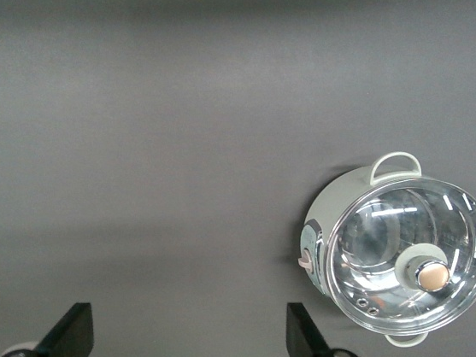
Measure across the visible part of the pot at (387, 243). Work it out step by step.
Physical size ≈ 23.7 cm
Edge pixels: (348, 317), (441, 182)
Size in pixels = √((441 - 348)² + (317 - 182)²) = 164 px
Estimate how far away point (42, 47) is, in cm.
54.9
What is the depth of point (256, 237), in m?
0.61
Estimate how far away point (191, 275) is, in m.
0.63
